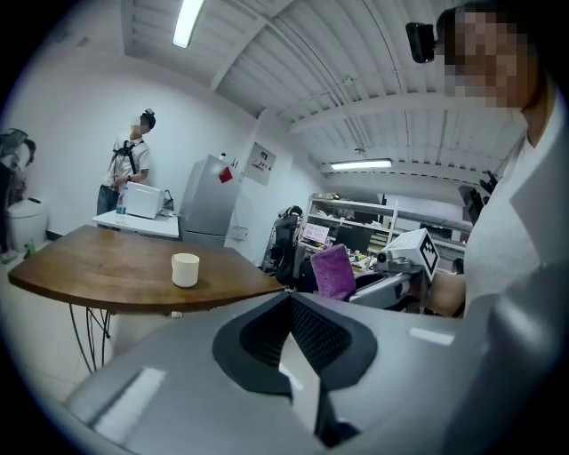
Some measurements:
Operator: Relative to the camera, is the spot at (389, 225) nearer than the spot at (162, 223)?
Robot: no
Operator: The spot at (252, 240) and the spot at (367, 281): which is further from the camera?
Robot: the spot at (252, 240)
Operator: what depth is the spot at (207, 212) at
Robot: 1.41 m
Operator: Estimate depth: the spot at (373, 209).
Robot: 2.55 m
